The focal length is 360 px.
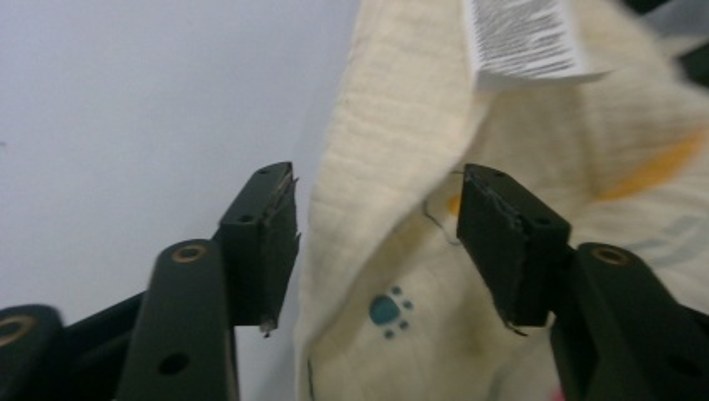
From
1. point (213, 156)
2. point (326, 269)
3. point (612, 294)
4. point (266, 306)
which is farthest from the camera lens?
point (213, 156)

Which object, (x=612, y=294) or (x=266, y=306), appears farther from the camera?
(x=266, y=306)

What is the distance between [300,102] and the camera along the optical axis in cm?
15.1

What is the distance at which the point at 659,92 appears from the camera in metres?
0.126

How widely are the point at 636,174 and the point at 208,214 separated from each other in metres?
0.153

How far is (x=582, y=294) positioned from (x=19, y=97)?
22.1cm

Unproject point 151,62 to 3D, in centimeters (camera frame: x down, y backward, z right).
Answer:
(-6.2, -16.1, -9.1)

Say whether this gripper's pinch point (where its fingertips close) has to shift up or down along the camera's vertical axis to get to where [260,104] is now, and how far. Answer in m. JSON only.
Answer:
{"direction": "up", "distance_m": 0.048}

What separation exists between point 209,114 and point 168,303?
0.109 meters

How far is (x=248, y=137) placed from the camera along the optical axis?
0.484ft

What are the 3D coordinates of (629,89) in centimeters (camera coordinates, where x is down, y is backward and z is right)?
(-4.0, -12.7, 9.7)

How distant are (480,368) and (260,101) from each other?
127 mm

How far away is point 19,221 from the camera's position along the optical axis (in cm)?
14.3

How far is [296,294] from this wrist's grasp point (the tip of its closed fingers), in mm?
37

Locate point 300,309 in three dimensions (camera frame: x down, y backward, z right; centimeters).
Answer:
(3.4, -11.3, -1.7)

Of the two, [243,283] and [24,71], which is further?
[24,71]

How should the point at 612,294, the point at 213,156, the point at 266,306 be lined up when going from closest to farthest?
the point at 612,294 → the point at 266,306 → the point at 213,156

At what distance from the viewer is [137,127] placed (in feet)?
0.499

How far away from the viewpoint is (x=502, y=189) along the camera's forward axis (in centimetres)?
8.9

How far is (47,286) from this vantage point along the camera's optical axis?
0.443ft

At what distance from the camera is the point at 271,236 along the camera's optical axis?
8.4 centimetres

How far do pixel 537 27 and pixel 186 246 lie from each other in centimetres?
10.7

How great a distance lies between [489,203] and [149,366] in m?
0.077

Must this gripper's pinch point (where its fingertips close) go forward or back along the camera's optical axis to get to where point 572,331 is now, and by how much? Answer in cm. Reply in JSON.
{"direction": "back", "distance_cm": 4.4}

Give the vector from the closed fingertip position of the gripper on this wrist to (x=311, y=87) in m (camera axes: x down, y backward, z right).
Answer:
(-0.055, -0.039, -0.028)

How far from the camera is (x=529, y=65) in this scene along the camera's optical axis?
3.76 inches
